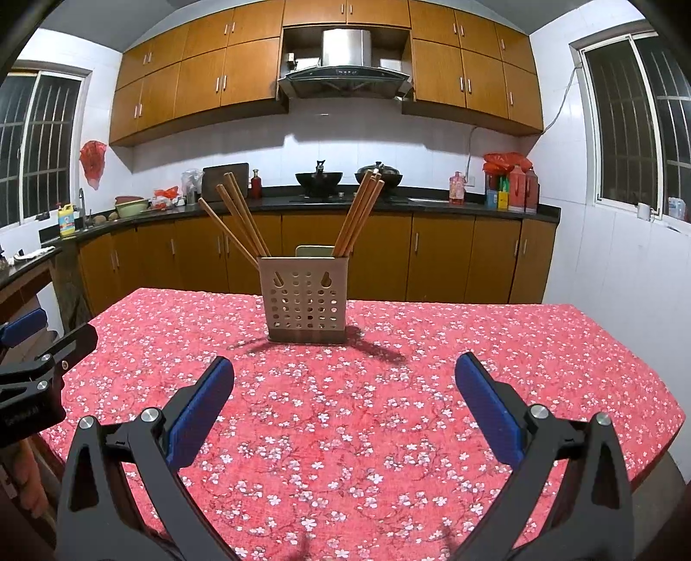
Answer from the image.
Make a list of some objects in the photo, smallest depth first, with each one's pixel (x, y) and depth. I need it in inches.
- range hood: [345, 69]; 50.7 in
- wooden cabinet: [250, 70]; 51.9 in
- wooden cabinet: [438, 69]; 52.2 in
- wooden cabinet: [523, 95]; 52.6 in
- wooden cabinet: [198, 89]; 52.7 in
- wooden cabinet: [485, 92]; 53.7 in
- wooden cabinet: [495, 241]; 60.6 in
- wooden cabinet: [535, 253]; 61.5 in
- wooden cabinet: [440, 250]; 61.5 in
- wooden cabinet: [378, 263]; 62.6 in

